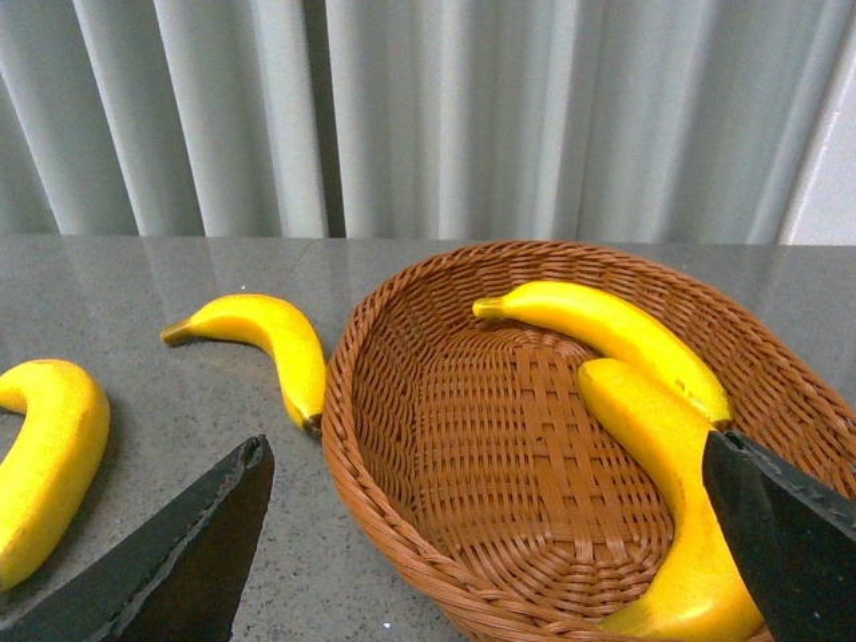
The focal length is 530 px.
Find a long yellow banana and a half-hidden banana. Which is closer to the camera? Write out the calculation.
Long yellow banana: pixel (590, 314), depth ≈ 38.6 cm
Half-hidden banana: pixel (697, 601), depth ≈ 19.2 cm
Compare the depths: 19.2 < 38.6
Closer to the camera: half-hidden banana
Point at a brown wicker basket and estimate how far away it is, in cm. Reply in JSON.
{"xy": [471, 462], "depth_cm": 30.3}
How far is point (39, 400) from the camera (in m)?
0.309
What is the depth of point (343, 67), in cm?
55.8
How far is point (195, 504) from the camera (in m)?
0.078
